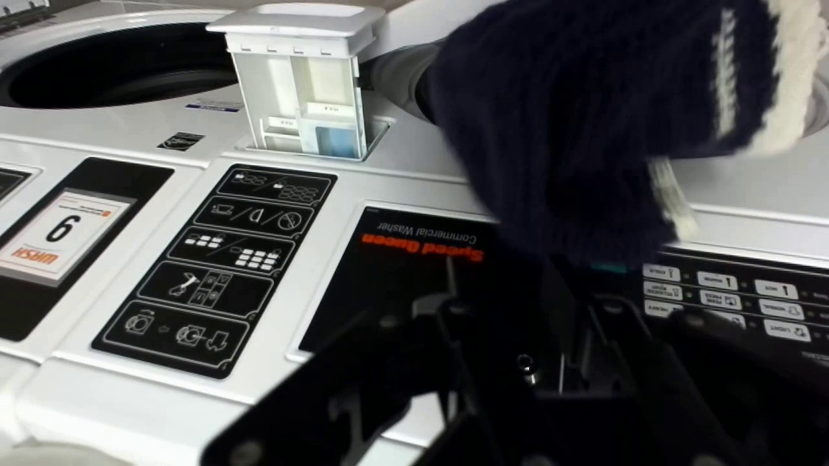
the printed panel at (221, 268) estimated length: 19.6cm
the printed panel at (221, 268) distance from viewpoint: 36.5cm
